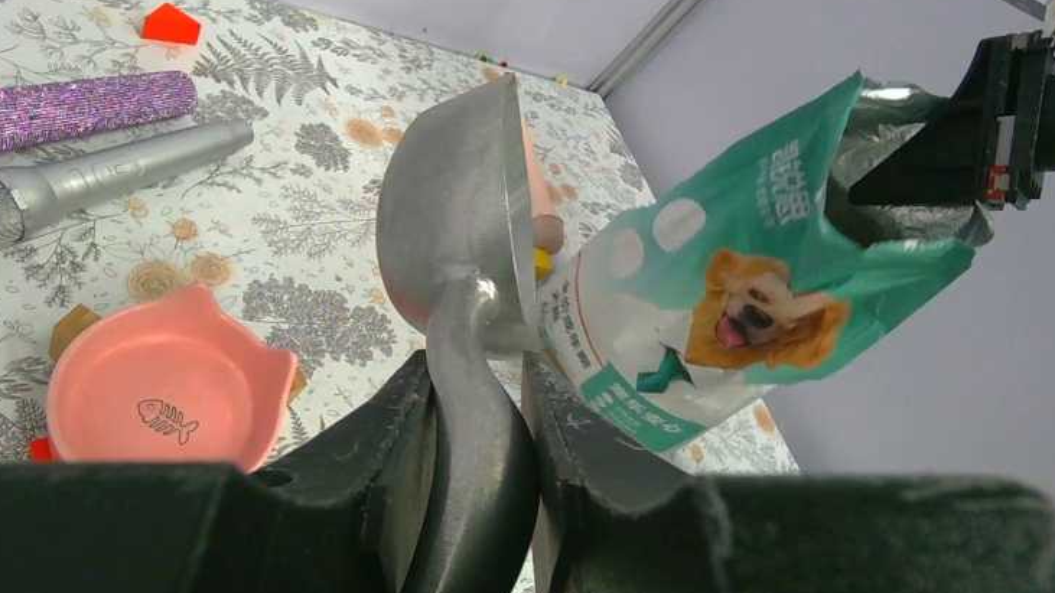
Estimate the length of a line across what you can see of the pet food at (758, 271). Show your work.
Real size: about 15.4 cm
Edge pixels: (697, 171), (822, 376)
Size in the image = sqrt((822 - 697)^2 + (376 - 171)^2) = 240 px
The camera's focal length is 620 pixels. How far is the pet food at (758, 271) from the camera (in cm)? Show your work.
Depth = focal length * real size / size in the image = 620 * 15.4 / 240 = 39.8 cm
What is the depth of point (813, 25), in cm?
82.6
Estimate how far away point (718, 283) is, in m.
0.388
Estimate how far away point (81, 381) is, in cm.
36.0
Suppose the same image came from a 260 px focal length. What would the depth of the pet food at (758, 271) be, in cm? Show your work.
Depth = focal length * real size / size in the image = 260 * 15.4 / 240 = 16.7 cm
